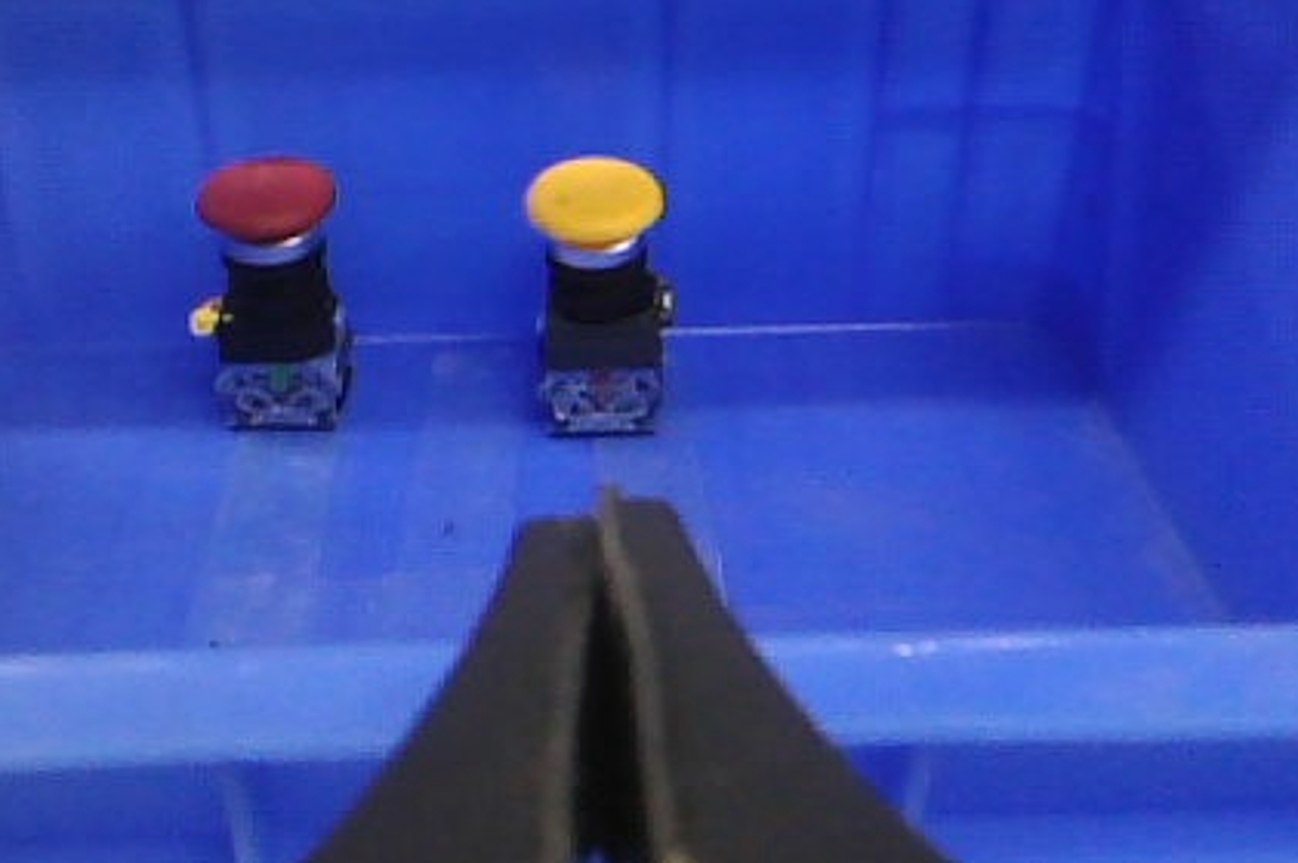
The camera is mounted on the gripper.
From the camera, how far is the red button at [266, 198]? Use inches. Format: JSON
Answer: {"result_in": 16}
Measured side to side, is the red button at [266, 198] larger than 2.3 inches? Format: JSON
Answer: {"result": false}
